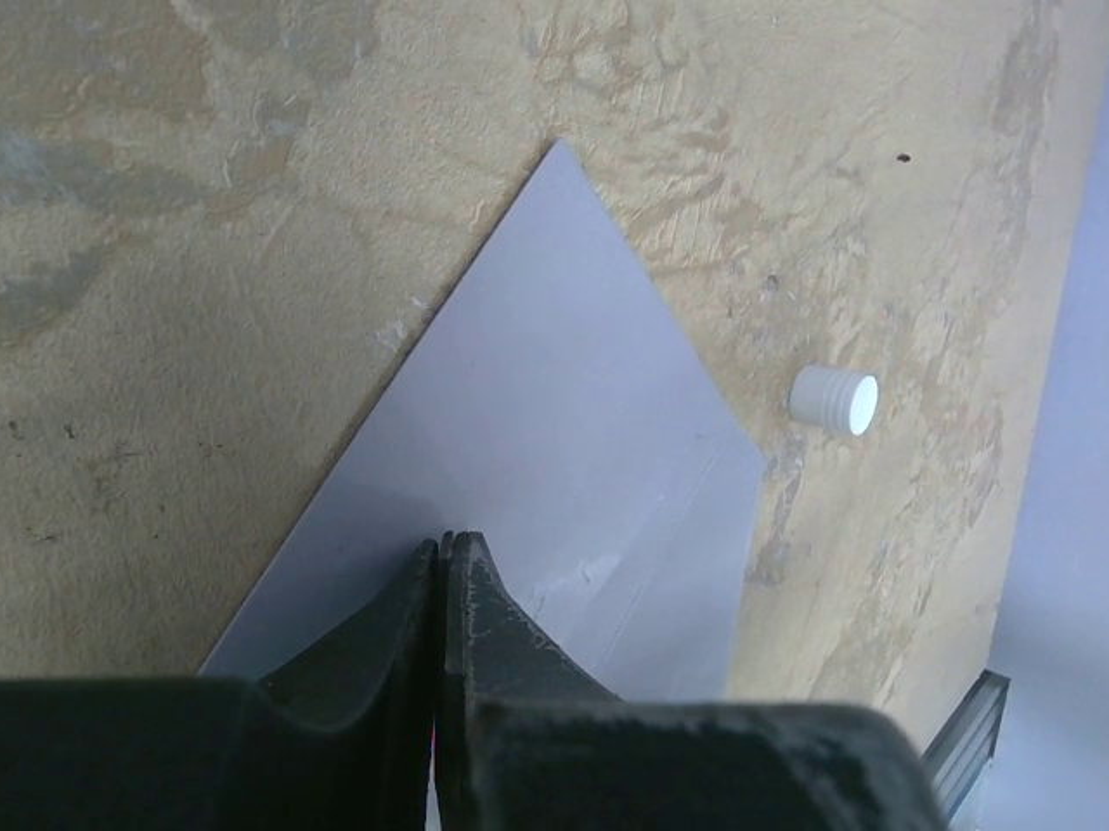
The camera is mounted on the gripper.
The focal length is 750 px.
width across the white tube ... 27mm
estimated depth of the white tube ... 236mm
